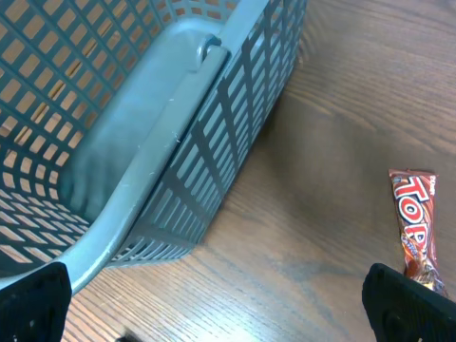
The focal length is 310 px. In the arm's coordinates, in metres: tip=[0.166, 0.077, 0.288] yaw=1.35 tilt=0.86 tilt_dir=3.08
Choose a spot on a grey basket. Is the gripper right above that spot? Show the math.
Grey basket: at (146, 180)
Where the gripper would land: (258, 294)
Offset right in the image ≈ -0.036 m
Offset up in the image ≈ 0.044 m
Image right, in the arm's axes = (cos(yaw), sin(yaw)) = (cos(1.35), sin(1.35)) = (0.219, 0.976)
Image up, in the arm's axes = (-sin(yaw), cos(yaw)) = (-0.976, 0.219)
Move = offset right * image right + offset up * image up = -0.036 * (0.219, 0.976) + 0.044 * (-0.976, 0.219) = (-0.051, -0.025) m
Goal = tip + move = (0.166, 0.077) + (-0.051, -0.025) = (0.115, 0.052) m
Distance to move = sqrt((-0.051)^2 + (-0.025)^2) = 0.057 m
Lined up (within 0.02 m)? 0.057 >= 0.02, so no
